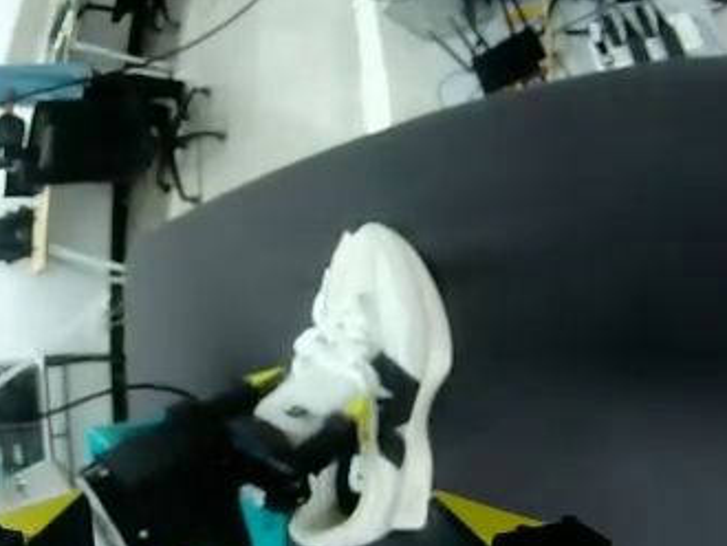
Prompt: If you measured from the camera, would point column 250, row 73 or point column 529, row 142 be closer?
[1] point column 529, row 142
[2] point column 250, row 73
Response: 1

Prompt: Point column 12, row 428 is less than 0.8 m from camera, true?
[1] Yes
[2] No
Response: 2

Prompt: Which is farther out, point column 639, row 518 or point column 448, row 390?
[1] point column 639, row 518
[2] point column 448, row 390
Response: 2

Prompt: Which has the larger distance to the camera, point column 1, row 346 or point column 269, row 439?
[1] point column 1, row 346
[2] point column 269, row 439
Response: 1

